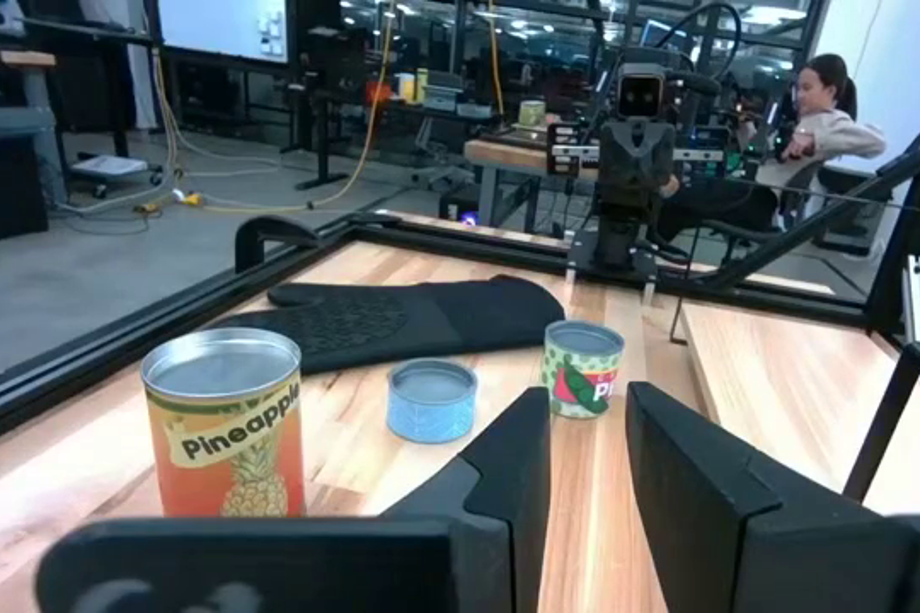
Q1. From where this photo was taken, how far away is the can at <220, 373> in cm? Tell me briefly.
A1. The estimated depth of the can at <220, 373> from the camera is 25.5 cm.

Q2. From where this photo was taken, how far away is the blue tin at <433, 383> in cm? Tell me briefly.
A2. The estimated depth of the blue tin at <433, 383> from the camera is 41.1 cm.

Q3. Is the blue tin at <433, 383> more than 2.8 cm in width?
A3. Yep.

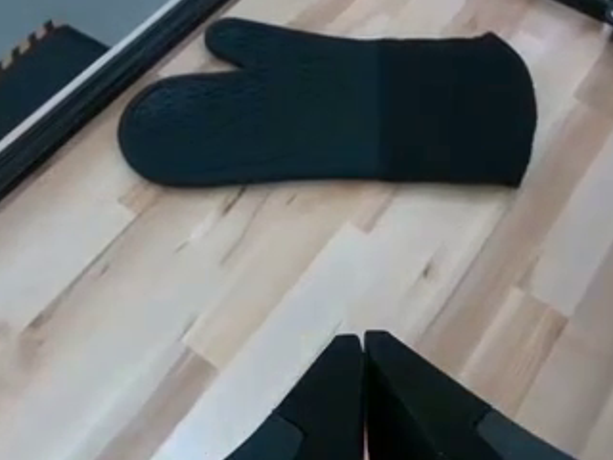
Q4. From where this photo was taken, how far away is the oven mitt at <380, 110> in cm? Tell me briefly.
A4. The estimated depth of the oven mitt at <380, 110> from the camera is 51.1 cm.

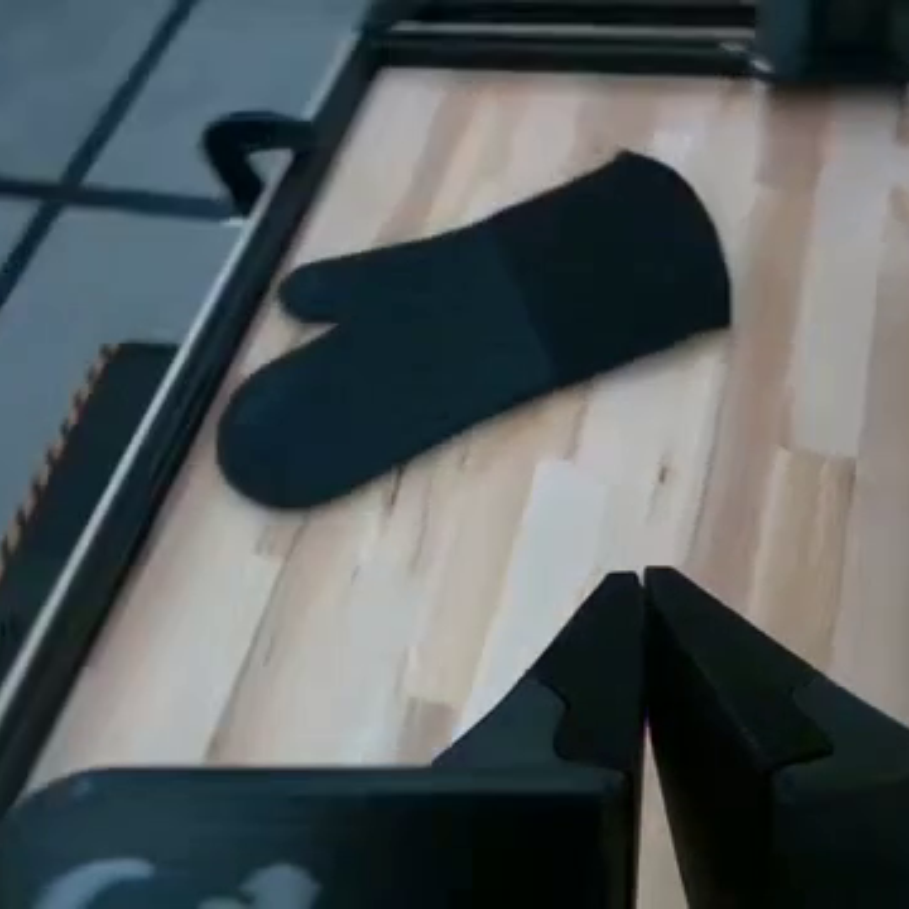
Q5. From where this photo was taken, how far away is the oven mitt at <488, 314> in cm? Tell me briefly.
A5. The estimated depth of the oven mitt at <488, 314> from the camera is 51.4 cm.

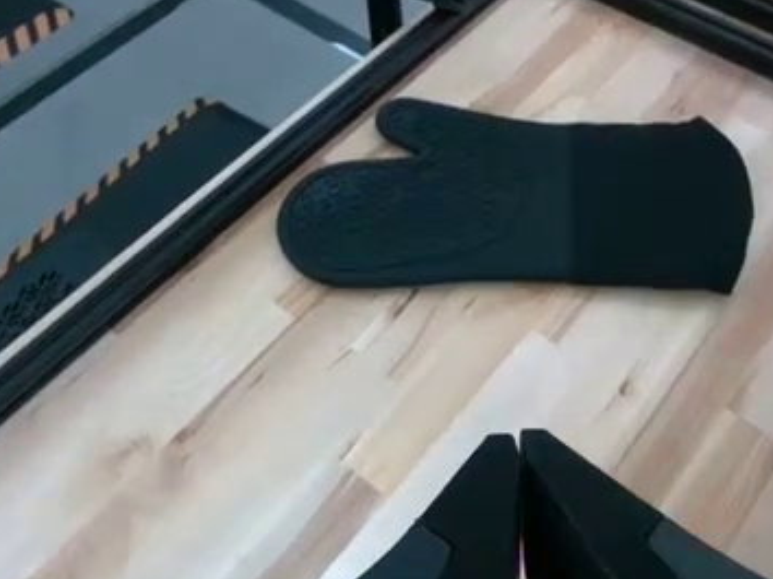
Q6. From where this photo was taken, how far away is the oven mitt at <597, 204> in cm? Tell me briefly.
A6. The estimated depth of the oven mitt at <597, 204> from the camera is 51.3 cm.

